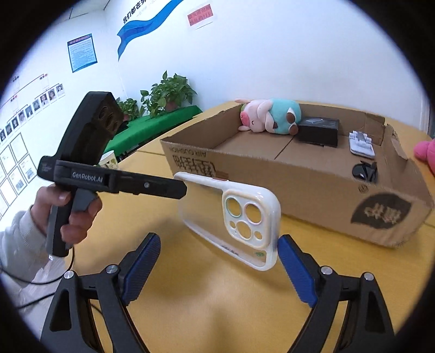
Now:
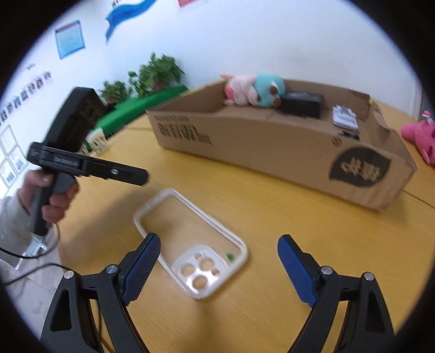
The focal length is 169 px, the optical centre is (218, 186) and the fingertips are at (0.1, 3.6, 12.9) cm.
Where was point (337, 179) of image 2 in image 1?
[358, 223]
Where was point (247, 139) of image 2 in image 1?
[268, 180]
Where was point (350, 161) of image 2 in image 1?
[374, 206]
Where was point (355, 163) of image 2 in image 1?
[378, 208]
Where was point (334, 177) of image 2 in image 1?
[355, 221]
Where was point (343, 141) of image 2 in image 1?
[369, 188]
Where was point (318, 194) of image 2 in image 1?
[337, 235]
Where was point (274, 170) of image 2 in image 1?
[294, 211]
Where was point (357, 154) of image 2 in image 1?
[381, 200]
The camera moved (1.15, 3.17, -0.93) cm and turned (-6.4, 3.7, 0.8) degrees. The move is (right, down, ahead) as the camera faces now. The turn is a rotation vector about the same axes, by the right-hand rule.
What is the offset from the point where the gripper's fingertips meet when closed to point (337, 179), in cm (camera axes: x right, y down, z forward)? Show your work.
Match in image 1: (358, 223)
Lens distortion: too large to triangulate
Estimated depth ≈ 16.8 cm
Right of the camera ≈ 14.6 cm
Down from the camera ≈ -0.9 cm
Offset = (right, down, depth) − fingertips = (14.6, -0.9, 16.8) − (0.1, 3.6, 12.9) = (14.5, -4.5, 3.9) cm
If I closed now, would that point be between the fingertips? no
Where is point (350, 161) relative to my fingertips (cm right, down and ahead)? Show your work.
Match in image 1: (374, 206)
Lens distortion: too large to triangulate
Estimated depth ≈ 14.1 cm
Right of the camera ≈ 14.6 cm
Down from the camera ≈ -2.8 cm
Offset = (right, down, depth) − fingertips = (14.6, -2.8, 14.1) − (0.1, 3.6, 12.9) = (14.5, -6.4, 1.2) cm
If I closed now, would that point be between the fingertips? no
